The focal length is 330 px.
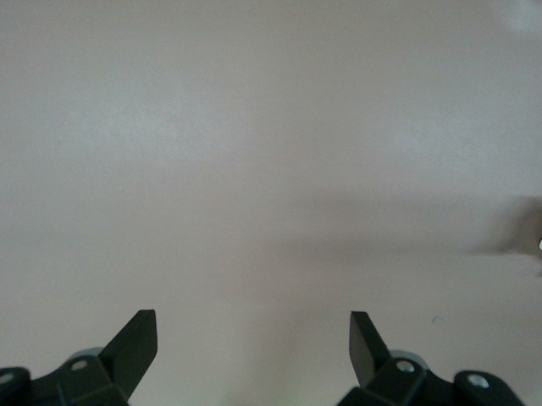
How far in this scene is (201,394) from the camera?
0.689 m

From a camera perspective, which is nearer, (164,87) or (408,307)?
(164,87)

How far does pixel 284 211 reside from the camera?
2.091 feet

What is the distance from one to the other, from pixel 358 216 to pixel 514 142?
33.6 centimetres

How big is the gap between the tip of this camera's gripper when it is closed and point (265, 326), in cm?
54.0

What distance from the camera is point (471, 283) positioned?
0.675 meters

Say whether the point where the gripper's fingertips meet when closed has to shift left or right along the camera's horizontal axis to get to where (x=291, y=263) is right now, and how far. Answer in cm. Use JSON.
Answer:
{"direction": "right", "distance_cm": 4.6}

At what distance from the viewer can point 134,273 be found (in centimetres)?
64.4

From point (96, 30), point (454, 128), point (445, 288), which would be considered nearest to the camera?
point (96, 30)

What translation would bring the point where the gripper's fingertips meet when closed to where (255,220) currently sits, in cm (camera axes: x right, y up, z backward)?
(-2.5, 3.6, -47.4)

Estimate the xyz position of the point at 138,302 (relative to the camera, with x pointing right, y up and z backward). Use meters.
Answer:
(-0.271, -0.192, -0.653)

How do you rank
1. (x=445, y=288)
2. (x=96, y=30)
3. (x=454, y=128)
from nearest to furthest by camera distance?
(x=96, y=30) → (x=454, y=128) → (x=445, y=288)

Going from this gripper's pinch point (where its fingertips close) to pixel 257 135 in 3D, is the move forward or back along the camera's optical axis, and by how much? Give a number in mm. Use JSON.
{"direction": "forward", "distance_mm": 450}

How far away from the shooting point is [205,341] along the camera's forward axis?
671mm

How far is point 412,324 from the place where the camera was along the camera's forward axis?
0.683 metres

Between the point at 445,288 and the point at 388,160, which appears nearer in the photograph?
the point at 388,160

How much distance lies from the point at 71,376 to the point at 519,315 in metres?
0.847

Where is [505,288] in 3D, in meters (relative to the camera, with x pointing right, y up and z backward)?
(0.483, -0.170, -0.679)

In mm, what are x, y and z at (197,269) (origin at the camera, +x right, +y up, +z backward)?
(-150, -124, -648)

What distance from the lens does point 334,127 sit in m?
0.618

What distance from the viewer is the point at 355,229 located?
649 mm

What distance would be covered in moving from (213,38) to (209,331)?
56.5cm

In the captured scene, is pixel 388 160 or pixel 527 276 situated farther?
pixel 527 276

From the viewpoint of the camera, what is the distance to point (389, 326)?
682mm

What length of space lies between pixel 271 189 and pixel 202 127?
0.564 feet

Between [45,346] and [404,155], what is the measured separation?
811 mm

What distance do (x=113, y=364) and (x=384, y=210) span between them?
59.9cm
